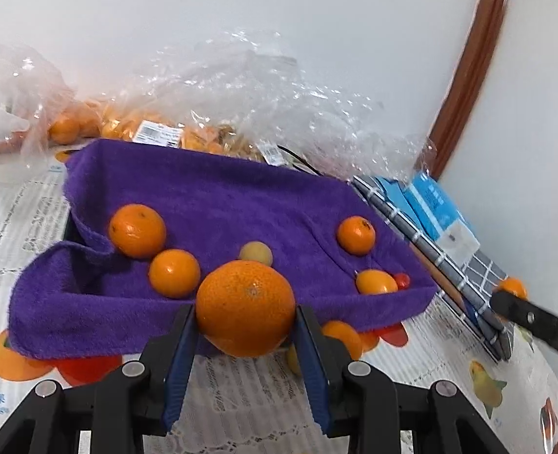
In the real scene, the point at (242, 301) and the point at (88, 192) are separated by 0.166 m, point to point.
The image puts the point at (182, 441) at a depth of 0.116 m.
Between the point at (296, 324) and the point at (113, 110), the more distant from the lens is the point at (113, 110).
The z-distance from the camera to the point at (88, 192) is 0.193 m.
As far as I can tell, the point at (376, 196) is 0.388 m from the camera.
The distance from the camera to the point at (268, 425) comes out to 0.142 m.
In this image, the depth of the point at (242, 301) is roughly 0.106 m.
